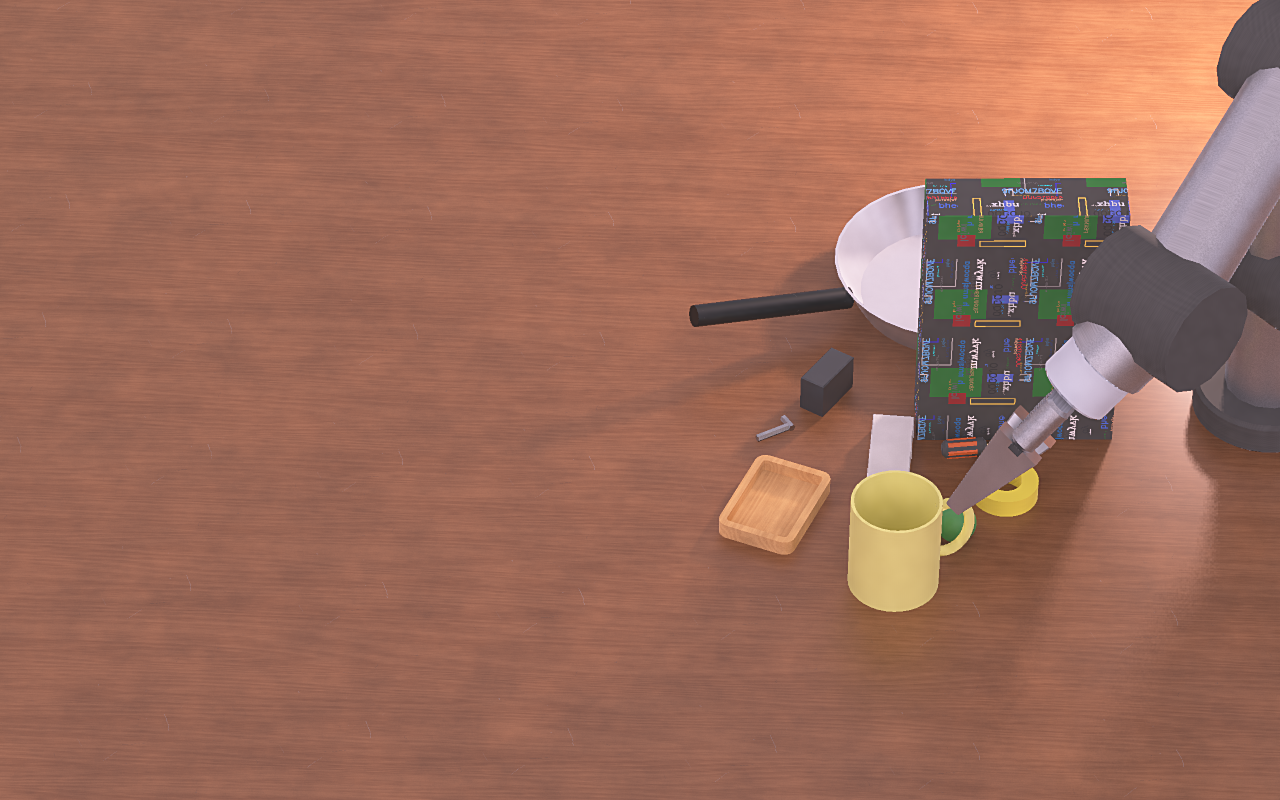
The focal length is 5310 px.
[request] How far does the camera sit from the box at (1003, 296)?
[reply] about 506 centimetres
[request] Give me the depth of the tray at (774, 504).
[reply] about 511 centimetres
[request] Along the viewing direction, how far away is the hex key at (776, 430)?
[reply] about 519 centimetres
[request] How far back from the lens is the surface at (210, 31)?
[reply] about 567 centimetres
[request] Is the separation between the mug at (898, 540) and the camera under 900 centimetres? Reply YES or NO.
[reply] YES
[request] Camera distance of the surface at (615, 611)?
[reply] about 500 centimetres
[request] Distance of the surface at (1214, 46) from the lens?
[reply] about 566 centimetres
